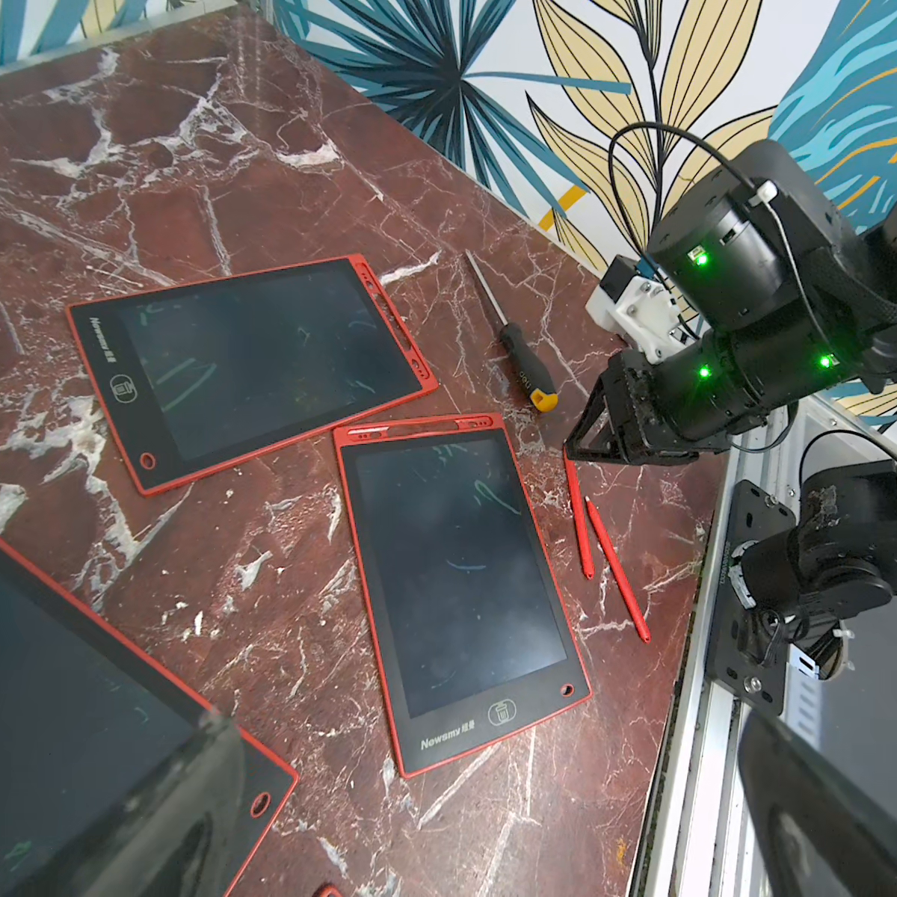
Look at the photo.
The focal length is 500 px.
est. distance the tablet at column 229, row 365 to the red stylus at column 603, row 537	0.320 metres
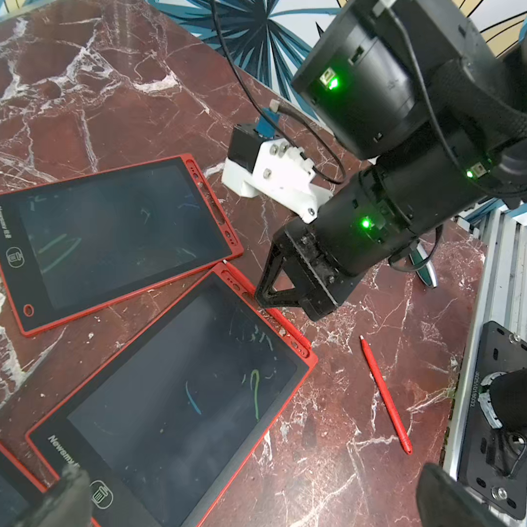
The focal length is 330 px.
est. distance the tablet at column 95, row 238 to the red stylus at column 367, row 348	0.308 metres
